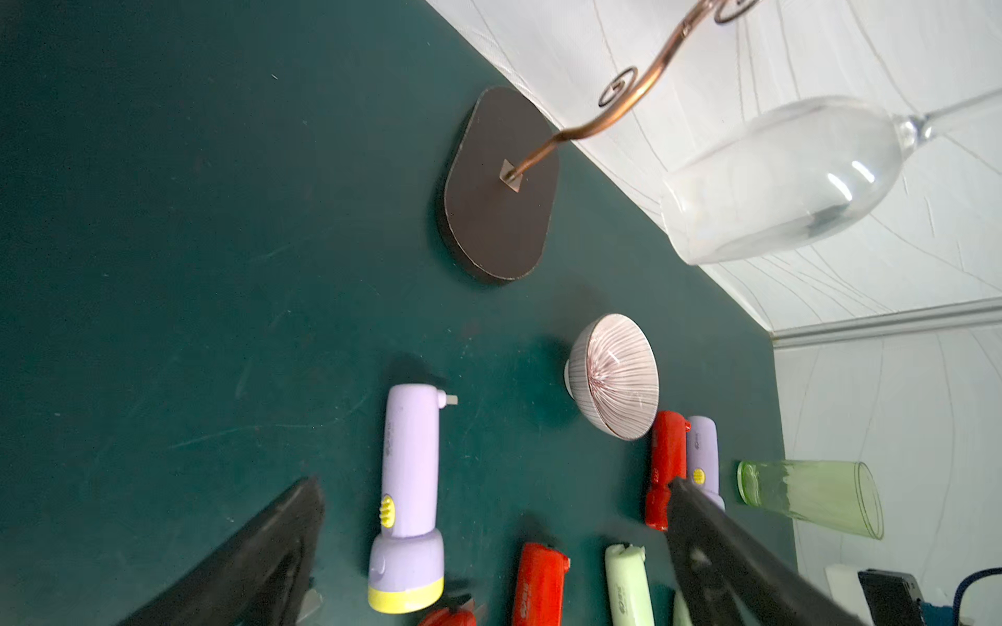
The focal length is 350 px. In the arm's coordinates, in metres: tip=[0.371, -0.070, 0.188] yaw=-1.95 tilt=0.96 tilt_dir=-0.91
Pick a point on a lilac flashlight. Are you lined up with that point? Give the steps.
Lilac flashlight: pixel (409, 489)
Where the gripper would land if it went straight down: (337, 456)
Offset right in the image: about 0.037 m
Offset up in the image: about -0.017 m
Image right, in the arm's axes = (cos(yaw), sin(yaw)) = (cos(-1.95), sin(-1.95)) = (-0.370, -0.929)
Image up, in the arm's axes = (-sin(yaw), cos(yaw)) = (0.929, -0.370)
Move = offset right * image right + offset up * image up = 0.037 * (-0.370, -0.929) + (-0.017) * (0.929, -0.370) = (-0.029, -0.028) m
New position = tip + move = (0.371, -0.070) + (-0.029, -0.028) = (0.342, -0.098) m
Distance to move = sqrt((-0.029)^2 + (-0.028)^2) = 0.040 m
Lined up (within 0.02 m)? 0.040 >= 0.02, so no
